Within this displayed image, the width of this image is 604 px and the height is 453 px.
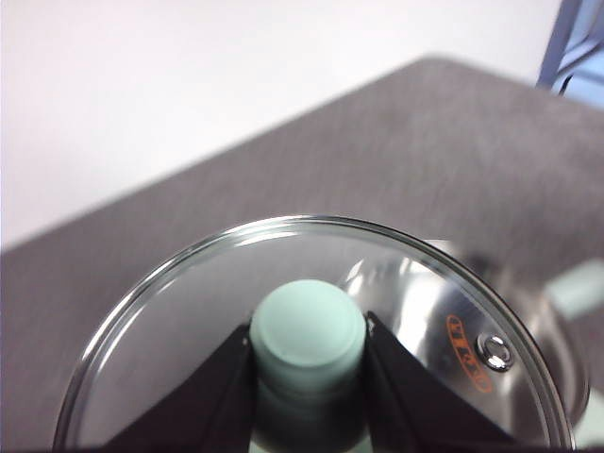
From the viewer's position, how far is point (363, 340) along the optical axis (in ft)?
0.33

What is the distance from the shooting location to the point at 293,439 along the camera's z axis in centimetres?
10.7

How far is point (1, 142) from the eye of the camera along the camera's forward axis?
0.46m

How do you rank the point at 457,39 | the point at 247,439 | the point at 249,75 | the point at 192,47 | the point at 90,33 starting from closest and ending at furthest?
the point at 247,439 → the point at 90,33 → the point at 192,47 → the point at 249,75 → the point at 457,39

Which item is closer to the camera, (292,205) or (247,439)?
(247,439)

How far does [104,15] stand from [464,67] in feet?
2.20

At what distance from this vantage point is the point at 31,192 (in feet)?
1.67

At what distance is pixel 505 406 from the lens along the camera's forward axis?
14.4 cm

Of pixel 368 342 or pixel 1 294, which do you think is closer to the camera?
pixel 368 342

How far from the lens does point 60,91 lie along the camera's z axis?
1.549ft

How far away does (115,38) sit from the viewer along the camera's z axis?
481mm

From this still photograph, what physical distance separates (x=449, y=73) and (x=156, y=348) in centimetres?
83.7

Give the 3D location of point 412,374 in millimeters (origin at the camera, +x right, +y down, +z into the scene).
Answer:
(21, 29, 86)

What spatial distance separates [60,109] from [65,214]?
0.14 m

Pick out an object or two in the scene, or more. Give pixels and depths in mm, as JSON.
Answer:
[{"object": "lid", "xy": [190, 312], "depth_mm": 167}]

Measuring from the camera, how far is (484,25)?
39.68 inches

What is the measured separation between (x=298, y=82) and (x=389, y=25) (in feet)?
0.72

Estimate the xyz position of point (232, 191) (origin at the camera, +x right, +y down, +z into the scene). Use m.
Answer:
(-0.106, -0.050, 0.594)
